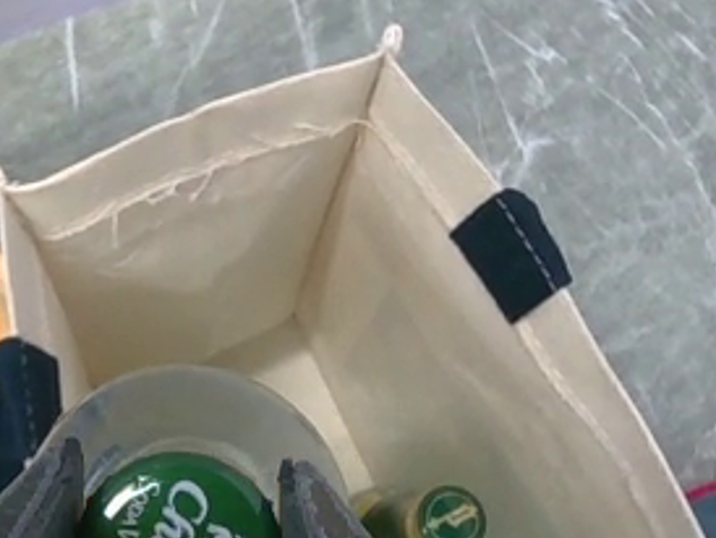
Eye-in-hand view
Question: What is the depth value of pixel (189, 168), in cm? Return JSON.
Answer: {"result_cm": 34.6}

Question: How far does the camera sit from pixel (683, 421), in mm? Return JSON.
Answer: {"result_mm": 604}

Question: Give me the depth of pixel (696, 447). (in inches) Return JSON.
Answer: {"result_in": 23.6}

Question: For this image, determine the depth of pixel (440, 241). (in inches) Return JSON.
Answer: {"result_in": 14.3}

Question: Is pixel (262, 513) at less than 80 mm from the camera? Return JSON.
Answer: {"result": false}

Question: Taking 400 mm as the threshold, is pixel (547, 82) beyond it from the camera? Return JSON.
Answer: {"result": true}

